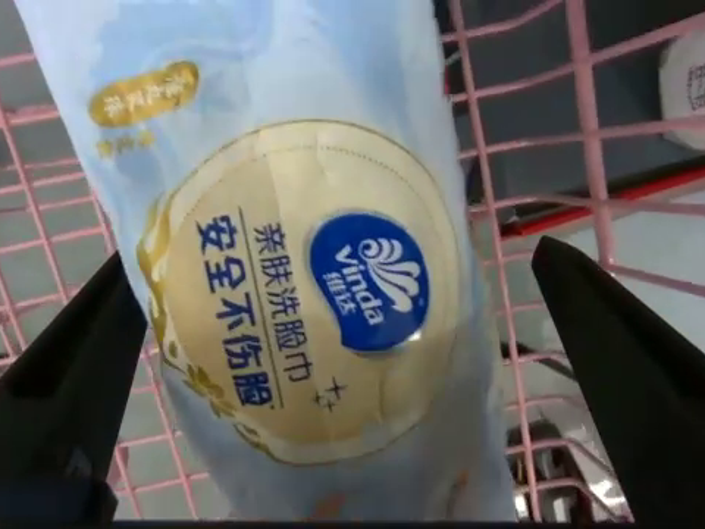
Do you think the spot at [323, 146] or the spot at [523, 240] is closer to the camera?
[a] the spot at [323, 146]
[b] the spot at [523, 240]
a
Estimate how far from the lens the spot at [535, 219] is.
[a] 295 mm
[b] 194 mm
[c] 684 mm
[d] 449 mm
a
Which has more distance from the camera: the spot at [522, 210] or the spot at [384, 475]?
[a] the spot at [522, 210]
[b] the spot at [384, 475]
a
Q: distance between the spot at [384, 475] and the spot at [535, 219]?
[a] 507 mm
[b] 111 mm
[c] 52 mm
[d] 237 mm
d
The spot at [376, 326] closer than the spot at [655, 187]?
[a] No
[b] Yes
b
